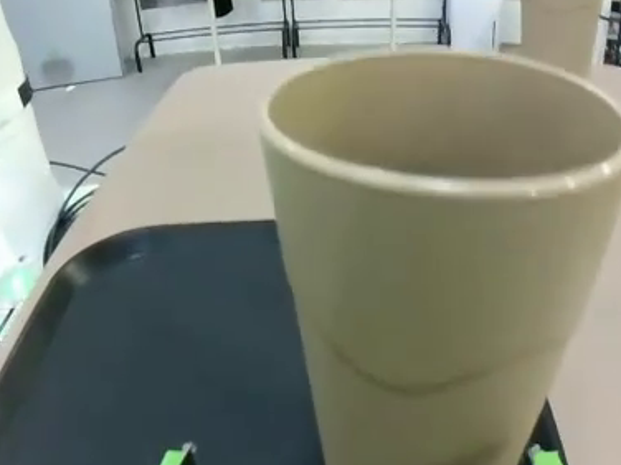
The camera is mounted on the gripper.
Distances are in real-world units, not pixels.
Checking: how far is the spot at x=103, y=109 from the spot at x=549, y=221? 3535mm.
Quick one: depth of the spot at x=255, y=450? 240mm.
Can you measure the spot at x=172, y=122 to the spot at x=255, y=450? 405mm.
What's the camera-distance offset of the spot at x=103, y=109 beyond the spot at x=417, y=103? 3149mm.
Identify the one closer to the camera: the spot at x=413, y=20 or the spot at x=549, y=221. The spot at x=549, y=221.
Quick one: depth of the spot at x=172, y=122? 572mm.
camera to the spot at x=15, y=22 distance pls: 3552mm.
